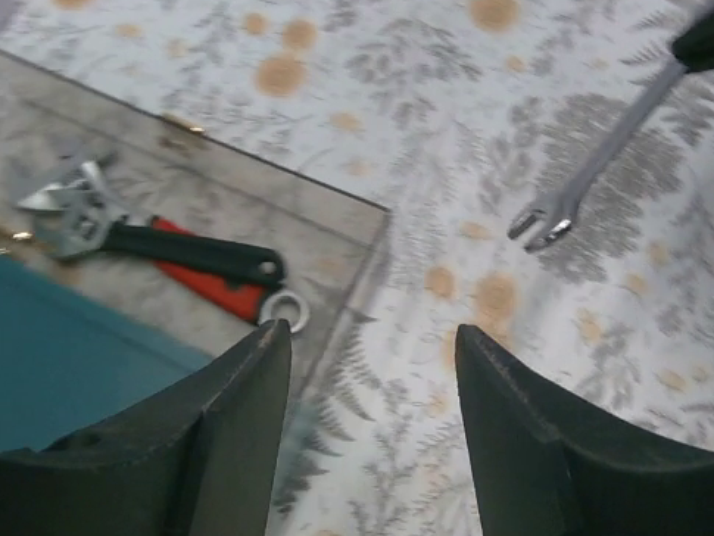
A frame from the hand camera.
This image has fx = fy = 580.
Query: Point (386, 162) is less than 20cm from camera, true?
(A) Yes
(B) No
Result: B
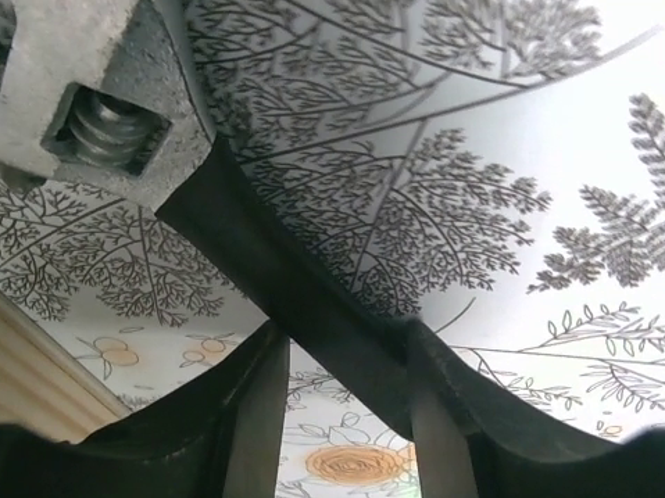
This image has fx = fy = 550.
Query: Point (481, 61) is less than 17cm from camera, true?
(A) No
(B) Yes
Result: B
